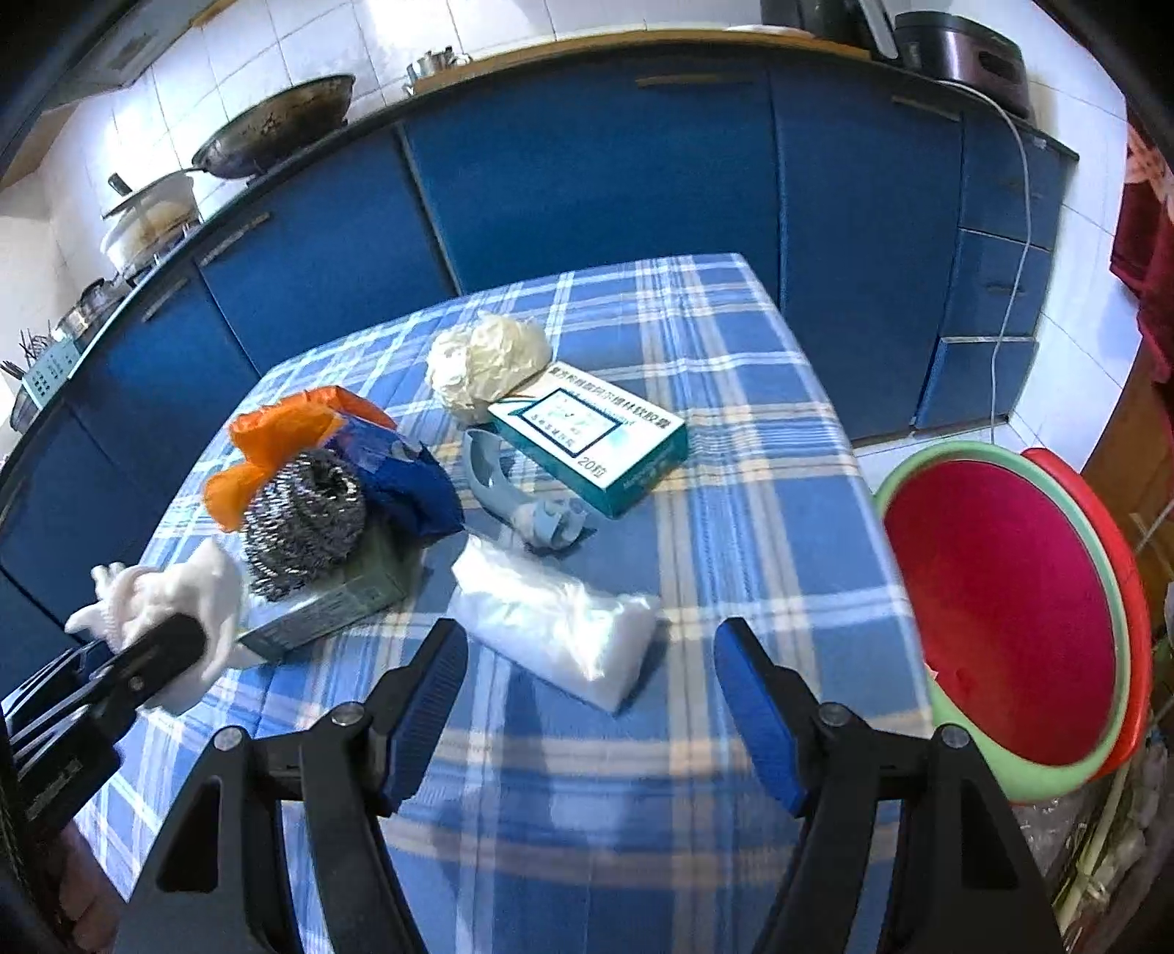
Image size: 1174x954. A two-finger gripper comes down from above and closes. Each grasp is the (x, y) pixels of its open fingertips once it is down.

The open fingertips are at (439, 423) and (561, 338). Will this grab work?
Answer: Yes

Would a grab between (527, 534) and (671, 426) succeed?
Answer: No

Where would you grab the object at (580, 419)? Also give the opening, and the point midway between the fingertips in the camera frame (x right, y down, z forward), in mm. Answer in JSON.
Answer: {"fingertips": [[513, 473], [585, 367]], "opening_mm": 83, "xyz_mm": [-18, -47, 220]}

